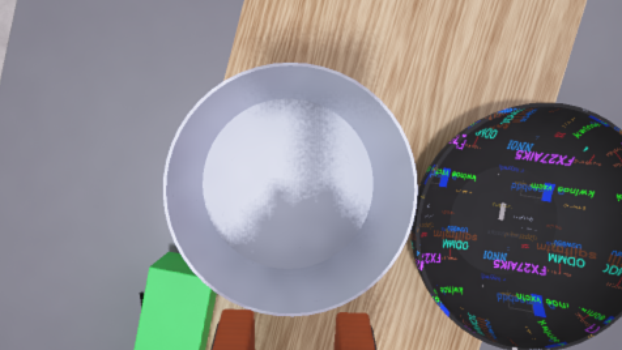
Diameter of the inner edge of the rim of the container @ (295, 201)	5.0 inches
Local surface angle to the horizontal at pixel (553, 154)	33°
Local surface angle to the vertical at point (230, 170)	90°
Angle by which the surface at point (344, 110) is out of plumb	7°
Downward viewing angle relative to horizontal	86°
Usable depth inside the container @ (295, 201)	3.1 inches
